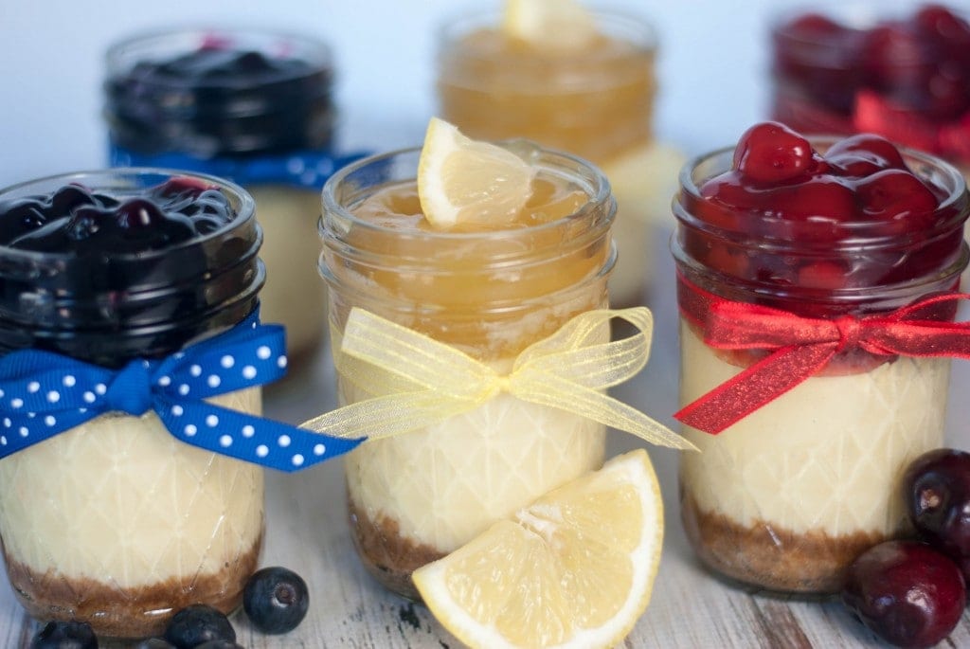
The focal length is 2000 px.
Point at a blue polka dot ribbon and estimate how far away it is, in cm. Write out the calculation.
Location: (243, 166)
Edge pixels: (110, 160), (362, 156)
Size in pixels = √((362 - 110)² + (160 - 156)²) = 252 px
Physical size ≈ 7.4 cm
Depth = focal length × physical size / size in pixels = 2000 × 7.4 / 252 = 58.7 cm
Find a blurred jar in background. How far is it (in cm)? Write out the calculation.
Location: (239, 139)
Edge pixels: (171, 32), (323, 329)
Size in pixels = √((323 - 171)² + (329 - 32)²) = 334 px
Physical size ≈ 9.9 cm
Depth = focal length × physical size / size in pixels = 2000 × 9.9 / 334 = 59.3 cm
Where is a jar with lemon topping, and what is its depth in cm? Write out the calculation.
Location: (472, 314)
Edge pixels: (413, 593), (483, 143)
Size in pixels = √((483 - 413)² + (593 - 143)²) = 455 px
Physical size ≈ 11.0 cm
Depth = focal length × physical size / size in pixels = 2000 × 11.0 / 455 = 48.4 cm
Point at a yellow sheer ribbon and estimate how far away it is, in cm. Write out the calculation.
Location: (471, 382)
Edge pixels: (305, 423), (642, 368)
Size in pixels = √((642 - 305)² + (423 - 368)²) = 341 px
Physical size ≈ 8.1 cm
Depth = focal length × physical size / size in pixels = 2000 × 8.1 / 341 = 47.5 cm
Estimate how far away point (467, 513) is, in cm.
48.6
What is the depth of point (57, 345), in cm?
45.1
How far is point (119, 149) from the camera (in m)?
0.60
